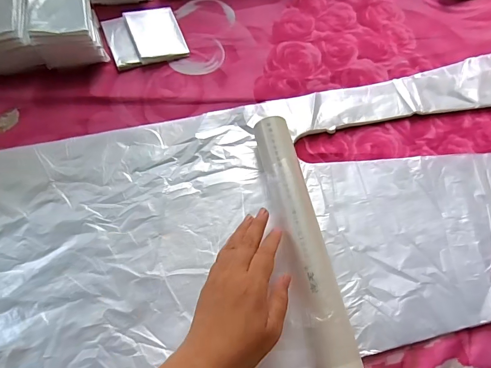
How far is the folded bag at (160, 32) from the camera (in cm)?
45.6
